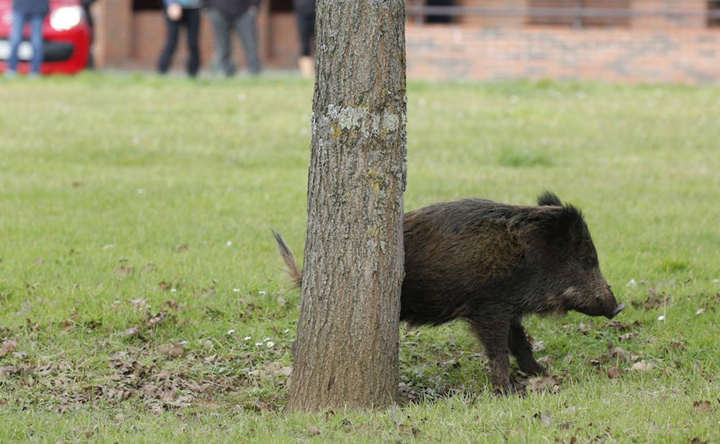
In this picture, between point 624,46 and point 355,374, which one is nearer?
point 355,374

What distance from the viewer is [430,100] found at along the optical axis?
1399 inches

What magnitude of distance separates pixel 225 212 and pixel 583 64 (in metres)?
25.0

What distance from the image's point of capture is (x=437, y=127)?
31.0 metres

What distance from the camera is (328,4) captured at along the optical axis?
469 inches

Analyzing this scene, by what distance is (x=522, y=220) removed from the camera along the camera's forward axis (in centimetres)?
1331

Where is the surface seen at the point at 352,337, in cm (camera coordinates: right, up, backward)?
(-4, -64, -1231)

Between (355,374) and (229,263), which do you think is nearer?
(355,374)

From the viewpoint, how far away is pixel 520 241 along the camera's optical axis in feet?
43.4

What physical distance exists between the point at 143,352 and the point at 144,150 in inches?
503

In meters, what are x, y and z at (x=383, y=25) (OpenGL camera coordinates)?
(0.13, 1.06, -11.88)

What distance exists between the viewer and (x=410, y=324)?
13.8 meters

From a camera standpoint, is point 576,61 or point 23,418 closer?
point 23,418

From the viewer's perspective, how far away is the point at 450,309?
13.3 m

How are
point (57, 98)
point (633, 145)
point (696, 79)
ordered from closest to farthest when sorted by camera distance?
point (633, 145), point (57, 98), point (696, 79)

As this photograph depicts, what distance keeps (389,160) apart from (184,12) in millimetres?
29844

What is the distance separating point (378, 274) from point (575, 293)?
1.84 meters

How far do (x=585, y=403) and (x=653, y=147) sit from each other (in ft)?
57.5

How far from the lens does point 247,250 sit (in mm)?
18656

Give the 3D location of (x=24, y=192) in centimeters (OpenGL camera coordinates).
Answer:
(-342, 30, -2247)

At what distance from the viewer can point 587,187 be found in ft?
78.4

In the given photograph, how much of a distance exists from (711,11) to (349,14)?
35.2 m

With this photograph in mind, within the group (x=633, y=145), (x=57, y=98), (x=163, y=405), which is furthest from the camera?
(x=57, y=98)
